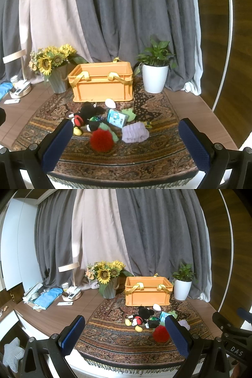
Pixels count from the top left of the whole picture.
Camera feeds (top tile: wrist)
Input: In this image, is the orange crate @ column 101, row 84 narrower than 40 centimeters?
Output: yes
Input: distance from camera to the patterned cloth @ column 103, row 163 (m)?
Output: 0.31 meters
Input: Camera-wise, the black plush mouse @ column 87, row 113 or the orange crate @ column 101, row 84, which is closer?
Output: the black plush mouse
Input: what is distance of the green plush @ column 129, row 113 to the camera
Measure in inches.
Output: 19 inches
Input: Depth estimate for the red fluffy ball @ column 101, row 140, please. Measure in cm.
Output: 34 centimeters
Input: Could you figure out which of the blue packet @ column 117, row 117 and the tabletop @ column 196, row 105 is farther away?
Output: the tabletop
